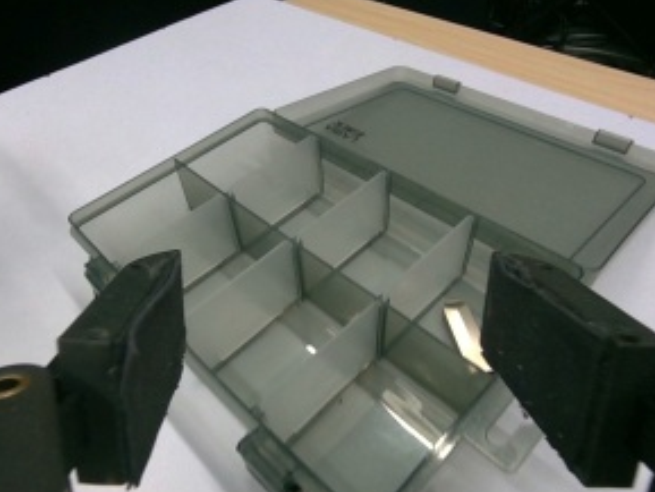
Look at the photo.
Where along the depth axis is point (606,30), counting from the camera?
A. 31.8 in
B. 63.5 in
B.
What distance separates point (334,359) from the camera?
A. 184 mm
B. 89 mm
A.
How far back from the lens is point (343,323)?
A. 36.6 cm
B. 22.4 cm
B.
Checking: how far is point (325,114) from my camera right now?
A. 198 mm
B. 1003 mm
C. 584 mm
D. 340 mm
D.
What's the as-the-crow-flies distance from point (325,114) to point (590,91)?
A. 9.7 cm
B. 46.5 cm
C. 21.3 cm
C.
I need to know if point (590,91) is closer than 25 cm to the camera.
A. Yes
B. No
B.
